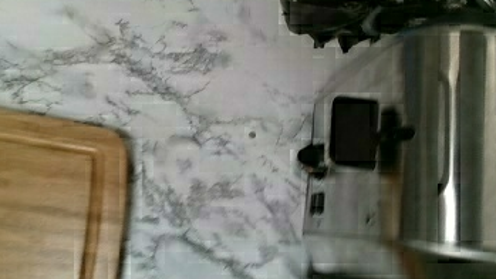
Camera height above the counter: 37.3 centimeters.
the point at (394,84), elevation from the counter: 15.4 centimeters.
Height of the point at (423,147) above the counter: 16.9 centimeters.
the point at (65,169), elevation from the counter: 1.9 centimeters.
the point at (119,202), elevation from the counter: 1.9 centimeters.
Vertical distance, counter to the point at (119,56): 0.0 centimeters.
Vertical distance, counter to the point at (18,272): 1.9 centimeters.
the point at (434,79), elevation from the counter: 17.2 centimeters.
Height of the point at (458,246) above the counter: 17.7 centimeters.
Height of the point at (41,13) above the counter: 0.0 centimeters.
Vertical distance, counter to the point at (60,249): 1.9 centimeters.
